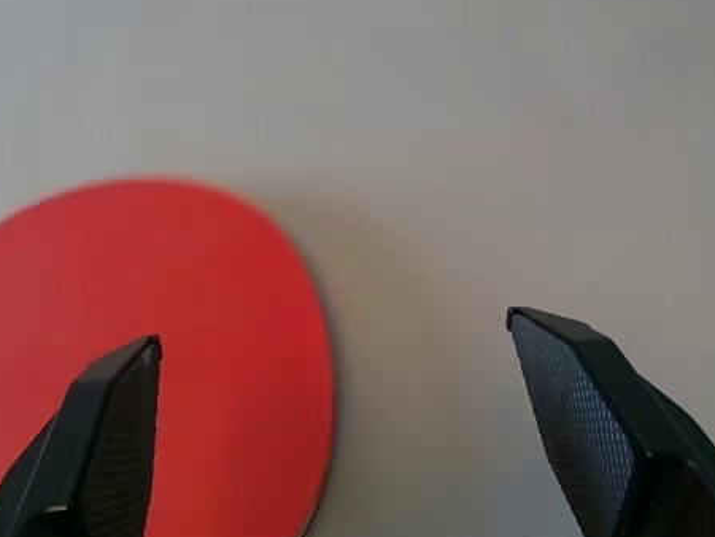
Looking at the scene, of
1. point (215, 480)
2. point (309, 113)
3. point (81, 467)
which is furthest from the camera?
point (309, 113)

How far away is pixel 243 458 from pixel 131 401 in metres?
0.098

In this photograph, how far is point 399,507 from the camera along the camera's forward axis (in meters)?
0.196

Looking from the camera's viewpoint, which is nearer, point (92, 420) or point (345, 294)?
point (92, 420)

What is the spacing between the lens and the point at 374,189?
26.1 centimetres

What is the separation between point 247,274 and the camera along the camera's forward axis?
23.3 centimetres

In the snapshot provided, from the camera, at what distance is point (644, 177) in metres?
0.271

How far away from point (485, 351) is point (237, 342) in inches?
3.46

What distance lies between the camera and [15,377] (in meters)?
0.209

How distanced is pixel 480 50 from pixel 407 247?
12.2cm

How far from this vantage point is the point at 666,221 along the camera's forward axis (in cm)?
25.9

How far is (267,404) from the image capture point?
0.206 metres

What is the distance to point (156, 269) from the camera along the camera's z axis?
0.765 ft

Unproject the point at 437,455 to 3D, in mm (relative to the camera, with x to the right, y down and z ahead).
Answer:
(26, 62, 204)

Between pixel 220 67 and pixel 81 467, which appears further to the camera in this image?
pixel 220 67

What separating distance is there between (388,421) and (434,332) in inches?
1.47

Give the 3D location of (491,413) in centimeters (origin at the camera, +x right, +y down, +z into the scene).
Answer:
(4.5, 4.9, 21.1)

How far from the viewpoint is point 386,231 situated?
250 millimetres

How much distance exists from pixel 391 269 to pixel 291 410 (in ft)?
0.224

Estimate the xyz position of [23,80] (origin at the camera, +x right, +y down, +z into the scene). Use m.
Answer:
(-0.155, -0.087, 0.288)

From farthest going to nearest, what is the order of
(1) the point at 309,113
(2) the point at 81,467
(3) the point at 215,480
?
(1) the point at 309,113, (3) the point at 215,480, (2) the point at 81,467

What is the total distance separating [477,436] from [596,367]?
4.52 inches
